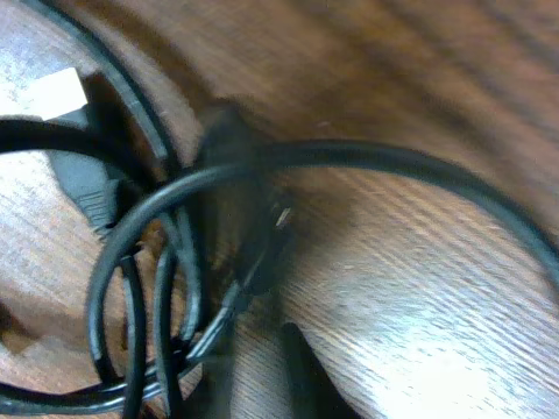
Operator: Estimate the camera's range to the spot at (334,174). Use inches. Format: JSON
Robot: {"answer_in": 3.8}
Operator: Checking: how far is the spot at (426,224) from my camera right now in inches? Format: JSON
Robot: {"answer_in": 3.8}
Operator: Depth to the spot at (112,215), please. Use inches. Format: JSON
Robot: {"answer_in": 3.7}
Operator: What's the length of the vector from the spot at (174,242) to the spot at (365,251) in inches? Format: JSON
Robot: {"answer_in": 2.0}
Operator: What depth does the camera see the spot at (389,82) at in inches? Format: JSON
Robot: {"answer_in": 3.5}
Operator: Give me the range from the camera to the spot at (365,251). Use inches. Format: JSON
Robot: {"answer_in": 4.0}
Operator: Need depth of the spot at (174,242) from the camera. Use inches. Format: JSON
Robot: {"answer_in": 3.8}
Operator: Range to the spot at (464,364) in inches? Format: JSON
Robot: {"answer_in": 4.2}
